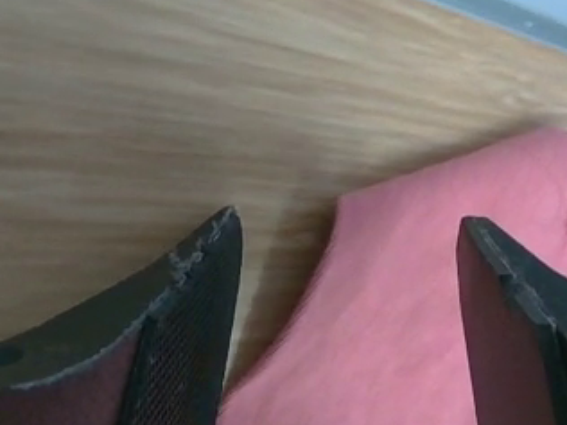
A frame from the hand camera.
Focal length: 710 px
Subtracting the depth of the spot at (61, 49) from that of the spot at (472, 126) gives 6.8 cm.
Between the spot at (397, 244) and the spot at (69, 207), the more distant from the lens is the spot at (397, 244).
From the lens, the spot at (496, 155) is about 20.3 cm away.
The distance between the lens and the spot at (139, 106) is 14.1 cm.
